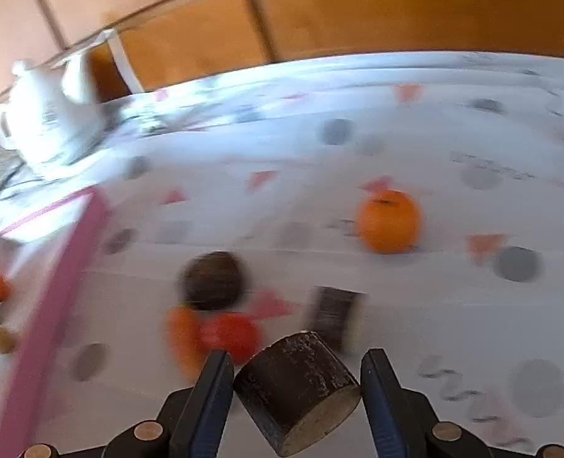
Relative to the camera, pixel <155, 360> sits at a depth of twenty-one centimetres.
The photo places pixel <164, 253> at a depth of twenty-eight centimetres.
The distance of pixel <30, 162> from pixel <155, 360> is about forty-seven centimetres.
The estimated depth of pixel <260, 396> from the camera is ten centimetres.
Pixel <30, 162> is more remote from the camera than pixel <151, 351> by twenty-nine centimetres.
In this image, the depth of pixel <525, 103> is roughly twenty-six centimetres.
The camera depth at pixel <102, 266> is twenty-nine centimetres.
